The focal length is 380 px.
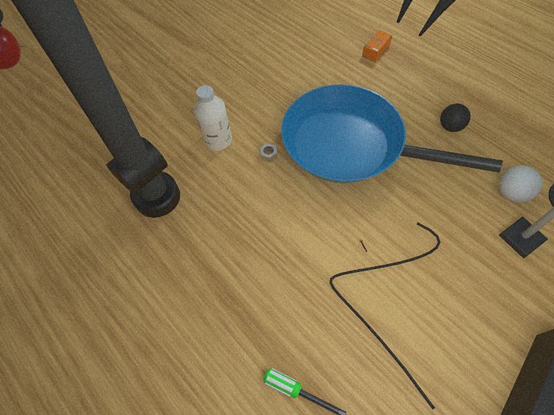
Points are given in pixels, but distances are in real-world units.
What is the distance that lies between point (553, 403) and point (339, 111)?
60.9 cm

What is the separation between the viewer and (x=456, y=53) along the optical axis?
898 mm

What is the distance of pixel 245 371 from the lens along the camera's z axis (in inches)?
23.00

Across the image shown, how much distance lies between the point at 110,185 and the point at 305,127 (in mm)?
409

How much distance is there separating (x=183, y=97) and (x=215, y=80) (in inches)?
3.35

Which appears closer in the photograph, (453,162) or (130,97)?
(453,162)

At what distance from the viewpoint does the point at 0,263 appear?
68.9 centimetres

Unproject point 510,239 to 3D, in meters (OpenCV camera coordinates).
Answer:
(0.400, 0.055, 0.654)

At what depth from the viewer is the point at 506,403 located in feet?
1.78

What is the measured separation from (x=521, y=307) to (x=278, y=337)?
0.39m

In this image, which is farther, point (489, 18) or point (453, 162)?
point (489, 18)

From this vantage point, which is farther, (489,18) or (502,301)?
(489,18)

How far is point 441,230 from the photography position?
2.240 ft

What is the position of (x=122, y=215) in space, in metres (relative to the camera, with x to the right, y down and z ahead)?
(-0.290, 0.016, 0.725)

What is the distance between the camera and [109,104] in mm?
482

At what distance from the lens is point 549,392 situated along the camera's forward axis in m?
0.48

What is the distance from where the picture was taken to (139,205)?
694 millimetres

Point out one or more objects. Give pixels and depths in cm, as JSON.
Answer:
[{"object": "nut", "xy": [267, 149], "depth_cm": 77.7}, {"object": "pan", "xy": [355, 136], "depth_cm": 78.8}, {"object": "screwdriver", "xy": [296, 390], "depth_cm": 54.8}, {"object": "ball", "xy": [455, 117], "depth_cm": 74.4}]
